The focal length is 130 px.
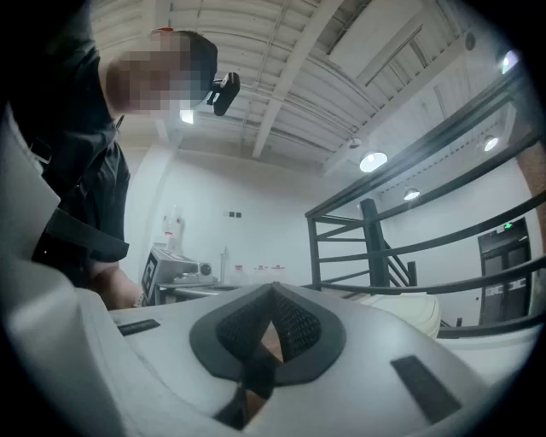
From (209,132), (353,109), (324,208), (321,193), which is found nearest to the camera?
(324,208)

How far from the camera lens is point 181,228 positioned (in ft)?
7.981

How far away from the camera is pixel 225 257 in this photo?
8.293 feet

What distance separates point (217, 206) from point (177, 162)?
68.87 inches

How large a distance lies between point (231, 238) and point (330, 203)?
221.6cm

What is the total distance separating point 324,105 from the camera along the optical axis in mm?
2192

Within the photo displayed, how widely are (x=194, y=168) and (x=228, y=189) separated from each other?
43.59 inches

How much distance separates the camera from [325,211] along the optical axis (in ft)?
3.799

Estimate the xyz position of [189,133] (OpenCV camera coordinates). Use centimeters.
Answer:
(-220.3, -221.3, 276.3)

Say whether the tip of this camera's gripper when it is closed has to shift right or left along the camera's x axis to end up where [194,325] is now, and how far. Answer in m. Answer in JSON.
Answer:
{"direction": "left", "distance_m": 0.031}

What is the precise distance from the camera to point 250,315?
0.074 meters

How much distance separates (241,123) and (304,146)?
6.008ft

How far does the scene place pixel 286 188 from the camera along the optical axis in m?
3.503

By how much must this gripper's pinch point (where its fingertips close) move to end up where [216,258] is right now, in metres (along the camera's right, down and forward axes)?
(-1.144, 0.813, 2.365)

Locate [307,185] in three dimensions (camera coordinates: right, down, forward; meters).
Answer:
(1.064, -0.920, 3.751)

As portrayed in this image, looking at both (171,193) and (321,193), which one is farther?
(321,193)

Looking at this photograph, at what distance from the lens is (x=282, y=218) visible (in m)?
3.166

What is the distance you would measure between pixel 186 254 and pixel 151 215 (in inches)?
46.65

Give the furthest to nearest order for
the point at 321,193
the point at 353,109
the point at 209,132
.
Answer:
the point at 321,193 > the point at 209,132 > the point at 353,109

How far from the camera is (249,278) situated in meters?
2.496

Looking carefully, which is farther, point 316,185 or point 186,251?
point 316,185

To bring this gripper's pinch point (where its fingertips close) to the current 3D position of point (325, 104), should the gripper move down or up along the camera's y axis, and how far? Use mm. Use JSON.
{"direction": "up", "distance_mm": 2479}

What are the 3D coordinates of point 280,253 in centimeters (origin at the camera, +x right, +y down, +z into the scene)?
(18.4, 83.9, 286.3)

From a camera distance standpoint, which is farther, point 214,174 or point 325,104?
point 214,174

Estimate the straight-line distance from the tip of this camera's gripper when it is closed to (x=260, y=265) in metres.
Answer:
2.748

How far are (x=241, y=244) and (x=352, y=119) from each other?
397.7cm

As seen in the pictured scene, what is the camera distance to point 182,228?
2.442 metres
